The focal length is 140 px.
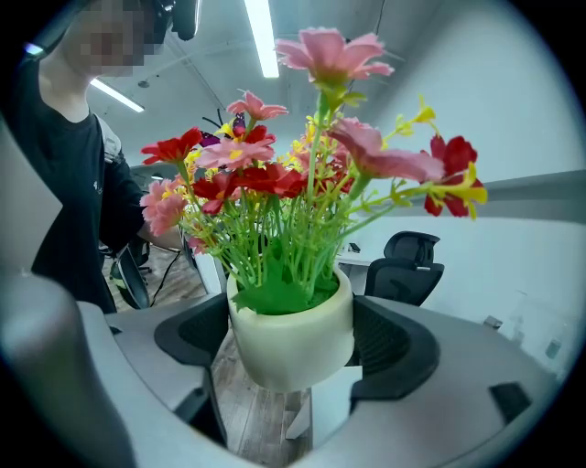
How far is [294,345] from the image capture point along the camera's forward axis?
6.1cm

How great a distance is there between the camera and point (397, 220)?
1.302m

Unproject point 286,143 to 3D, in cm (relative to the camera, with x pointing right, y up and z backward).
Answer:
(-7.2, 166.6, -237.6)

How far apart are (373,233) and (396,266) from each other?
1.424 m

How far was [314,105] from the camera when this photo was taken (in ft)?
6.641

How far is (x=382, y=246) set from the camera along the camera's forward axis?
5.063 ft

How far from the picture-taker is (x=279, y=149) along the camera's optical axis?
2405 mm

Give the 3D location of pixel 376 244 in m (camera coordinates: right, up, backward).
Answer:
(1.157, -0.187, -1.667)

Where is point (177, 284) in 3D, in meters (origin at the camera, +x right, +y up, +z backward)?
(-1.587, -0.766, -1.560)

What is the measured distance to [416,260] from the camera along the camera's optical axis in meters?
0.545

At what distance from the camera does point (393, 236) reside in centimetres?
61.2

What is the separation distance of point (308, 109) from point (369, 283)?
3008 millimetres

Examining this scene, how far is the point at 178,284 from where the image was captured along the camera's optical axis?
157.2cm

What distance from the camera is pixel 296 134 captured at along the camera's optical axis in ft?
7.659
